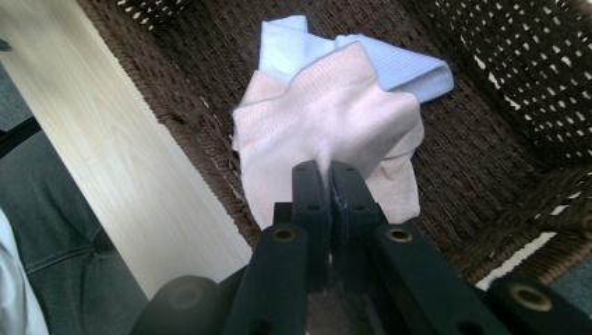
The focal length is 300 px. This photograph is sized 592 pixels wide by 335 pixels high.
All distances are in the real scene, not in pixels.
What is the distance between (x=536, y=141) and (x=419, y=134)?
0.373 ft

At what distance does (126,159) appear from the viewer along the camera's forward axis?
334 millimetres

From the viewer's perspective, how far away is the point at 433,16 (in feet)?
1.01

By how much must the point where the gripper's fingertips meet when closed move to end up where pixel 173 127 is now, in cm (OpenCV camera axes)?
(-9.4, -3.4, 9.9)

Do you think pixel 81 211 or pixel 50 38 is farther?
pixel 81 211

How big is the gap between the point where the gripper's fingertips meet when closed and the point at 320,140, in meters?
0.03

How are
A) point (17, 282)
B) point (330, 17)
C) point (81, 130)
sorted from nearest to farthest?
point (330, 17)
point (81, 130)
point (17, 282)

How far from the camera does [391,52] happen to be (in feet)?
0.92

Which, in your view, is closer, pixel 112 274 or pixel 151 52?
pixel 151 52

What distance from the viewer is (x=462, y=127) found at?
29.5 cm

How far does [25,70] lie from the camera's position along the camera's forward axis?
35.6 centimetres

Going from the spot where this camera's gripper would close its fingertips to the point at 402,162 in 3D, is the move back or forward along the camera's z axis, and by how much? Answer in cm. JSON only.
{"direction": "forward", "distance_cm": 16.1}

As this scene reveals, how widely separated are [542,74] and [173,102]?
297 mm

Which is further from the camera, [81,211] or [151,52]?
[81,211]

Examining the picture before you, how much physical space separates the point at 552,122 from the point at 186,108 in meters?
0.31

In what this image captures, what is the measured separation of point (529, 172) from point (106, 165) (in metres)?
0.43

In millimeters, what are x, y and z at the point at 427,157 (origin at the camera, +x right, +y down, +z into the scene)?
(130, -10, 298)

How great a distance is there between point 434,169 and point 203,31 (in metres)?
0.28

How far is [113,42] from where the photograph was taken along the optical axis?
21.8 centimetres

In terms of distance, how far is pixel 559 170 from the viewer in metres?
0.27

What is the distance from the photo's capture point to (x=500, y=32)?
0.25 m

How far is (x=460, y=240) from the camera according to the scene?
0.29 m

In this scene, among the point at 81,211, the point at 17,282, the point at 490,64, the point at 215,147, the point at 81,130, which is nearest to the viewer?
the point at 215,147

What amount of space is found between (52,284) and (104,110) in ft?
0.82

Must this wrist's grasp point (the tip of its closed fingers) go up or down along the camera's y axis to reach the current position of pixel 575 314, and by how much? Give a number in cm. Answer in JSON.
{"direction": "down", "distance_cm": 1.8}

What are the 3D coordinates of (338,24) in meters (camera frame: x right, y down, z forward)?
(0.045, -0.149, 0.317)

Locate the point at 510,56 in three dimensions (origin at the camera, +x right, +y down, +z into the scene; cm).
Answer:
(18.5, -9.5, 25.9)
